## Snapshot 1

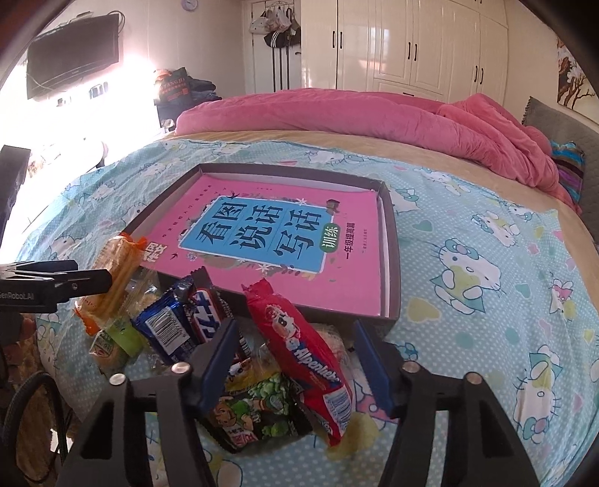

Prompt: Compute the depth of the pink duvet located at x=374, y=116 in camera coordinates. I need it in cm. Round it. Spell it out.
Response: fifty-four centimetres

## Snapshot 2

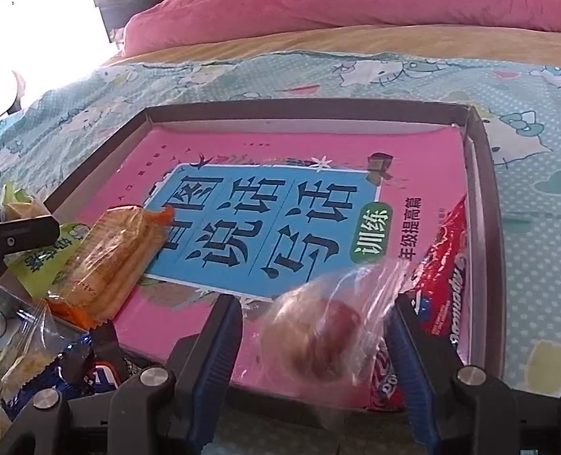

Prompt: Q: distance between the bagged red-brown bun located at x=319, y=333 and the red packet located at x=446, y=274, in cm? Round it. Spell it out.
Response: six centimetres

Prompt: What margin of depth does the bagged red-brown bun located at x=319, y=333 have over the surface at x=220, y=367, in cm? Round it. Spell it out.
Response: five centimetres

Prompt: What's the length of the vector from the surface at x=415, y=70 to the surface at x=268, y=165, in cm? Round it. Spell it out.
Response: twenty-two centimetres

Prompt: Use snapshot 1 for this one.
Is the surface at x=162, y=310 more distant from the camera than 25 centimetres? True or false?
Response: false

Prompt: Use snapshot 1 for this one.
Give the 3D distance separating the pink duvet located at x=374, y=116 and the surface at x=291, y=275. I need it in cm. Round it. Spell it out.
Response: fifty-nine centimetres

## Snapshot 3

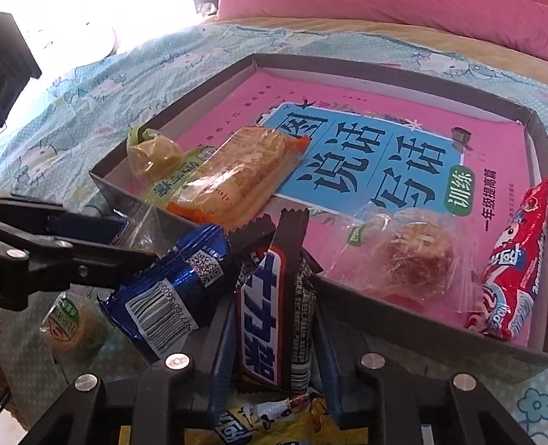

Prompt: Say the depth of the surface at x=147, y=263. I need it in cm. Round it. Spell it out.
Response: thirteen centimetres

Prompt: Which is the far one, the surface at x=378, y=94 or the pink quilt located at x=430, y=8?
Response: the pink quilt located at x=430, y=8

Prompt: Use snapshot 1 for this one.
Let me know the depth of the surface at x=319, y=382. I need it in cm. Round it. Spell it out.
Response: twelve centimetres

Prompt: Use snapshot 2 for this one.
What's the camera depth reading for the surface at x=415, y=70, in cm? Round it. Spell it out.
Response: thirty-seven centimetres

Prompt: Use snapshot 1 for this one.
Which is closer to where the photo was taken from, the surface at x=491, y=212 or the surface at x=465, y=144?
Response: the surface at x=491, y=212

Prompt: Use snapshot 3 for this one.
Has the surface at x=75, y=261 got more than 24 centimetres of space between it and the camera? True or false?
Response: false

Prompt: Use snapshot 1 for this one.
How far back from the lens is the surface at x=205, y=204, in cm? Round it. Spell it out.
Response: thirty-one centimetres

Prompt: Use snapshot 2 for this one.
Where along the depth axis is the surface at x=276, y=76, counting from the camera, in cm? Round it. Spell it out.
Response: forty-three centimetres

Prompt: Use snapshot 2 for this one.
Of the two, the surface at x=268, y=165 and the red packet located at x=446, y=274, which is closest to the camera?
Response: the red packet located at x=446, y=274

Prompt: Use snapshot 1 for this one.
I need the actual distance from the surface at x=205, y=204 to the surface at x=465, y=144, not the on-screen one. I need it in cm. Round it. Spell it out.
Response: seventy-six centimetres

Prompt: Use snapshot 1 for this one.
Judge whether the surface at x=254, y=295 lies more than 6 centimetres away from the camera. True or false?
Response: true

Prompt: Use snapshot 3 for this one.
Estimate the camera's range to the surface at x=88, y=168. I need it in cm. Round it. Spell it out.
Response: twenty-six centimetres

